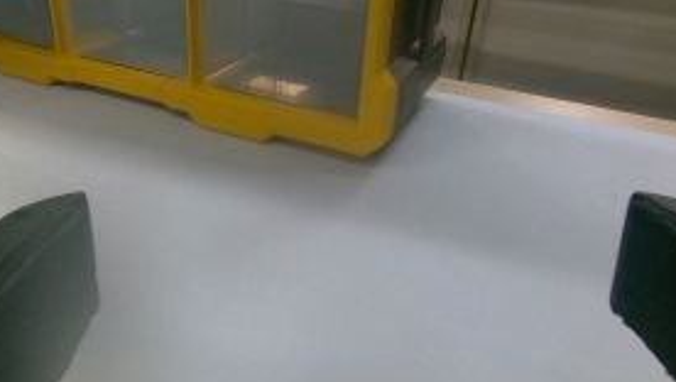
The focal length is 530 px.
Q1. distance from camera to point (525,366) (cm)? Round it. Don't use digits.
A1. twenty centimetres

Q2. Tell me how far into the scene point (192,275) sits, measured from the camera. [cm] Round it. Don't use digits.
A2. twenty-two centimetres

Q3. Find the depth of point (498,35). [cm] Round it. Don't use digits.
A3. one hundred twenty-three centimetres

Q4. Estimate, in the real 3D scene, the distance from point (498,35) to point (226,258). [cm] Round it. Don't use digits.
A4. one hundred fifteen centimetres

